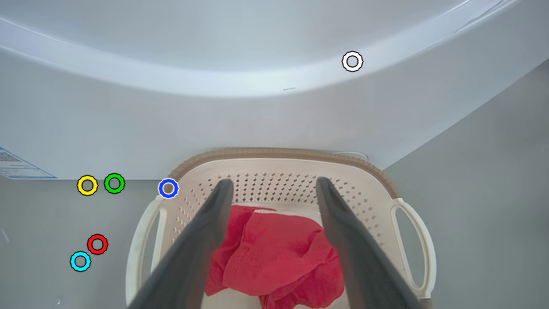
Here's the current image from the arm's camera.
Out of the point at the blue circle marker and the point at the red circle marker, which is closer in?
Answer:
The point at the blue circle marker
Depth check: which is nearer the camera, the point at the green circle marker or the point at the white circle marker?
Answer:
The point at the white circle marker
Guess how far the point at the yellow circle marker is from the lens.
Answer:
31.4 centimetres
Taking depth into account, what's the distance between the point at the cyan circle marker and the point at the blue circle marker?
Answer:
19.1 centimetres
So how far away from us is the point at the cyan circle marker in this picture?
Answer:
27.7 centimetres
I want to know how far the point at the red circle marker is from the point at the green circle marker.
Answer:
9.1 centimetres
